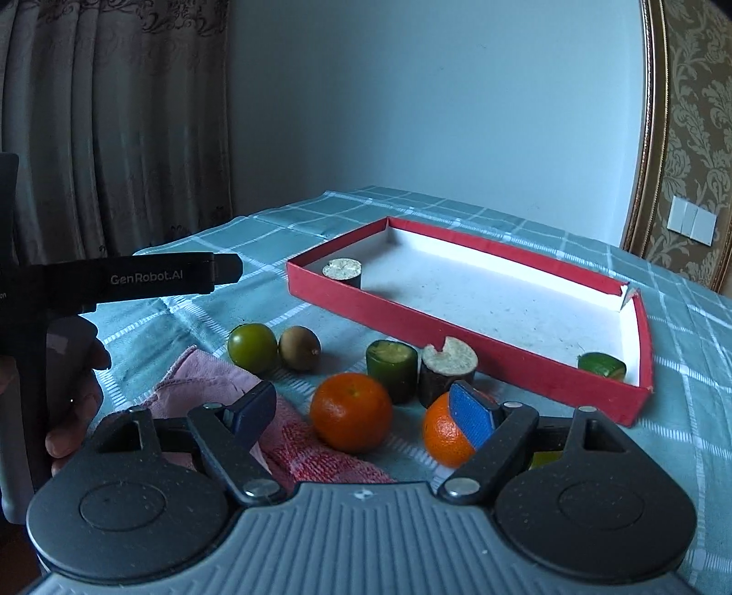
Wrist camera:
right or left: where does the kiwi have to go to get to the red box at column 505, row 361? right
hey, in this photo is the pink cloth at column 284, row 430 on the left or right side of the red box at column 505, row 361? left
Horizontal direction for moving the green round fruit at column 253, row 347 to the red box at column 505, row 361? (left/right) right
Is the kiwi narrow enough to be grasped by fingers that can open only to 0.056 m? yes
